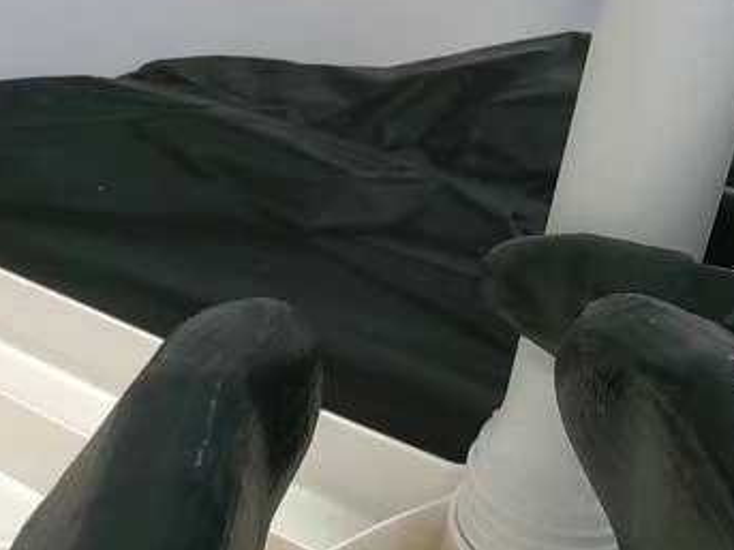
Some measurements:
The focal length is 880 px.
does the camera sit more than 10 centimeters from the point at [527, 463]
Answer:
Yes.
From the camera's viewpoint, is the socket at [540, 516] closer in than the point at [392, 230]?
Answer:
Yes.
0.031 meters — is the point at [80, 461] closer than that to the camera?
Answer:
No.
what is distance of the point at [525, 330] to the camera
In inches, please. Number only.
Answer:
8.4
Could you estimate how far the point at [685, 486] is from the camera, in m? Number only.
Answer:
0.068
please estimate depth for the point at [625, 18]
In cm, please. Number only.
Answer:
17.5
